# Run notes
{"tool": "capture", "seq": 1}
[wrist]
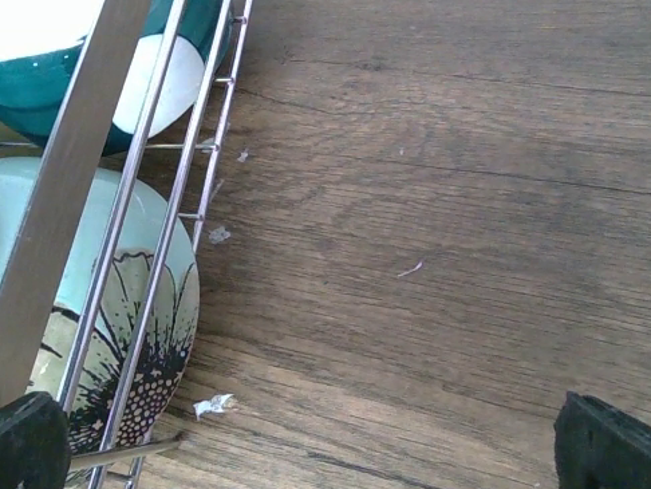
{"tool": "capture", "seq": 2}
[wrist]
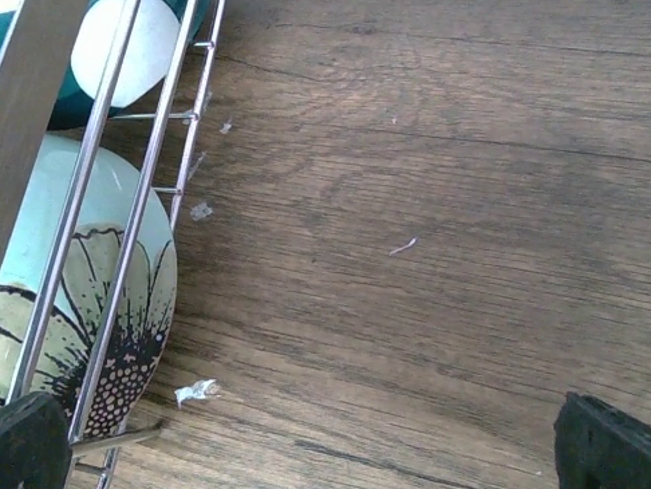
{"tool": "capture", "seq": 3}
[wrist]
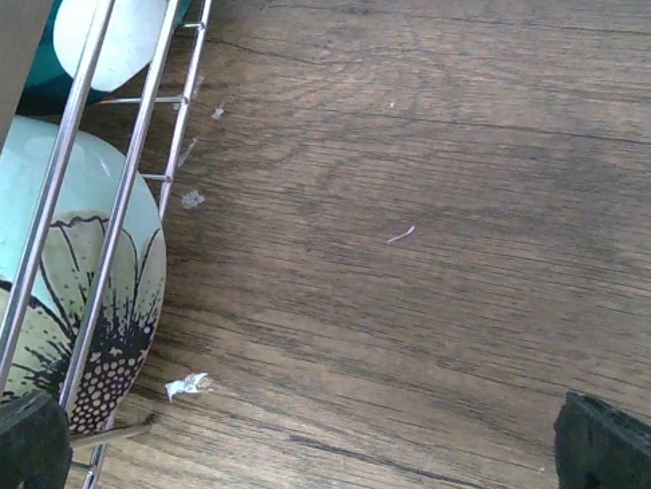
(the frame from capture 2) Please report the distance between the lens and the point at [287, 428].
6.7 in.
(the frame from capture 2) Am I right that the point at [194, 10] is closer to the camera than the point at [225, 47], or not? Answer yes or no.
Yes
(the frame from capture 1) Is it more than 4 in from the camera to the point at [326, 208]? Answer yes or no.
Yes
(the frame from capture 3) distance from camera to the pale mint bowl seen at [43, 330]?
Maybe 4.9 in.
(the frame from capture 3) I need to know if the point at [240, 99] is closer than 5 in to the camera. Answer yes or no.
No
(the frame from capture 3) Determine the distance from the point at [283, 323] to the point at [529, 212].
3.4 in or so.
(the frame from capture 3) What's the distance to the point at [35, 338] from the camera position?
About 4.9 in.
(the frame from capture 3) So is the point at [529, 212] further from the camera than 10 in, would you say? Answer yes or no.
No
